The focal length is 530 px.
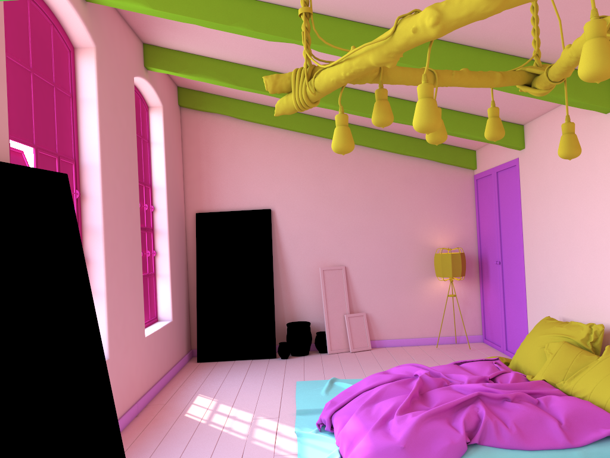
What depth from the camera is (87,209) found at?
4.76 m

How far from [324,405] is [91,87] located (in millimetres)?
3586

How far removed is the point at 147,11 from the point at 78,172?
5.01 ft

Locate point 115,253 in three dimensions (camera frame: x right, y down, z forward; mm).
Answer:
(-1801, 177, 5015)

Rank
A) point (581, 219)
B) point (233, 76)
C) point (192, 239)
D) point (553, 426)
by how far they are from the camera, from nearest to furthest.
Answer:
1. point (553, 426)
2. point (581, 219)
3. point (233, 76)
4. point (192, 239)

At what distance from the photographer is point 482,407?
3746 millimetres

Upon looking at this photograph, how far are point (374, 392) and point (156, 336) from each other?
2.95 metres

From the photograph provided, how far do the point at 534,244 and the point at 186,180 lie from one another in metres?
5.01

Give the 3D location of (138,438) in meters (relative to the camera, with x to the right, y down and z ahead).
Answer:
(-1.48, 1.80, 4.68)

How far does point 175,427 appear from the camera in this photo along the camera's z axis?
493cm

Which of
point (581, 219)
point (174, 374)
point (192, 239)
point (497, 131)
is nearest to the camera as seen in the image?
point (497, 131)

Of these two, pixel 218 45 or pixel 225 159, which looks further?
pixel 225 159

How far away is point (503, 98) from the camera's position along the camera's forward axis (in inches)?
218

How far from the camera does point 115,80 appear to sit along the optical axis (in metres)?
5.25

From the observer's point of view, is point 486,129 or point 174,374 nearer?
point 486,129

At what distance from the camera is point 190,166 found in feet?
26.7

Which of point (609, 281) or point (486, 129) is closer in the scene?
point (486, 129)

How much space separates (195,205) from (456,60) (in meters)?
4.82

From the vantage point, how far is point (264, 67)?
6215mm

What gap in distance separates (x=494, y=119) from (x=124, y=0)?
3359 mm

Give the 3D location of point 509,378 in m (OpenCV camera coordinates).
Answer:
(1.79, 1.26, 4.61)

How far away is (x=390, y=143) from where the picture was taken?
8.04 m

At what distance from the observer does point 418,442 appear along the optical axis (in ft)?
11.6
